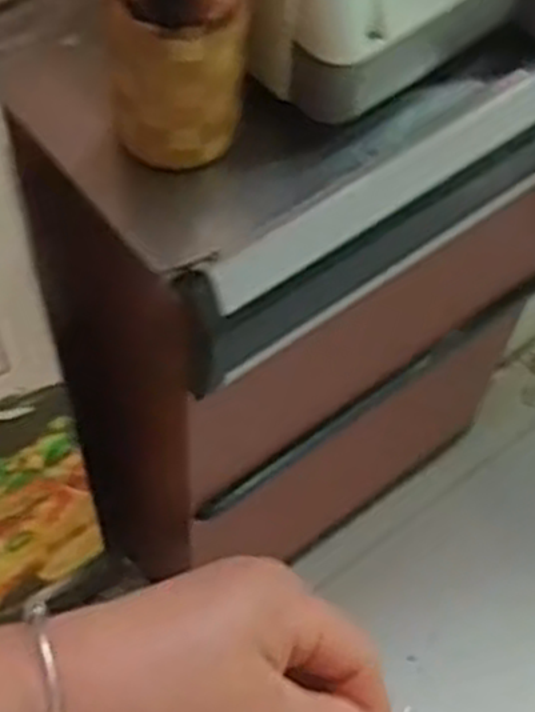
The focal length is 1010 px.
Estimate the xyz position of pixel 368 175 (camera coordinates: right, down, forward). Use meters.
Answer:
(0.076, -0.136, 0.777)

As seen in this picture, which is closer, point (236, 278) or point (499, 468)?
point (236, 278)

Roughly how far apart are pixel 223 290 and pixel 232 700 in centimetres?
42.6

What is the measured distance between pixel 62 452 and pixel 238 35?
501 mm

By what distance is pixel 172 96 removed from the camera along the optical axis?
0.712 meters

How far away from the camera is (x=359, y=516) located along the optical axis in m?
1.432

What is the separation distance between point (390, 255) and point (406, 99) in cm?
12.5

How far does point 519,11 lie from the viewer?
32.63 inches

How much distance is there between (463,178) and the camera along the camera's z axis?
2.691ft

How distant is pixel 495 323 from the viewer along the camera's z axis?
4.156 ft

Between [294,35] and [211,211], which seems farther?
[211,211]

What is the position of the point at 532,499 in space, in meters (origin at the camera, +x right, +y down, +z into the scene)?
(0.405, 0.220, 1.566)

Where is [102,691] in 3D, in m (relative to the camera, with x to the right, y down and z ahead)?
(-0.052, 0.105, 0.311)

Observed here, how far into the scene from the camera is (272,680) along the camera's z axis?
323mm

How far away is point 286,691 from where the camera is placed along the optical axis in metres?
0.325

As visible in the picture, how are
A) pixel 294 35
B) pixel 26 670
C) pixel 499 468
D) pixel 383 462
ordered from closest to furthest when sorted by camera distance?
pixel 26 670, pixel 294 35, pixel 383 462, pixel 499 468

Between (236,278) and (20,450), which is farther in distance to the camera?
(20,450)

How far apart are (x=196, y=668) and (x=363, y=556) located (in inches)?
46.15

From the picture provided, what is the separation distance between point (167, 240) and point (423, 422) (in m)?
0.724

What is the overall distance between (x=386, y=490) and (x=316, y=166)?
73.7 cm

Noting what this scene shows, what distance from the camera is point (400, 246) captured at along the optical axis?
0.833 m

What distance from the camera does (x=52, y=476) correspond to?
3.476 ft

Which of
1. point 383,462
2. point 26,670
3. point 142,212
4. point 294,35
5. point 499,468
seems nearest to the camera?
point 26,670
